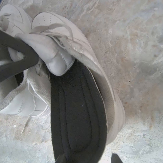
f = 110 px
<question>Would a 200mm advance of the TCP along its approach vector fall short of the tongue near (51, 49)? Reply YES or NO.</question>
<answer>NO</answer>
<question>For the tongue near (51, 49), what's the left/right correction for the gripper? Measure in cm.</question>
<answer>4.5cm left</answer>
